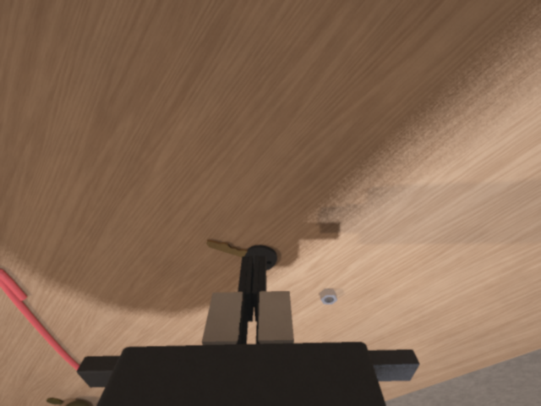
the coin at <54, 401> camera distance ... 14 inches
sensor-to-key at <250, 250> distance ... 7 inches
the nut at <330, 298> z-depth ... 9 inches
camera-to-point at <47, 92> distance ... 5 inches
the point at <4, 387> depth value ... 13 inches
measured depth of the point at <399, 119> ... 5 inches
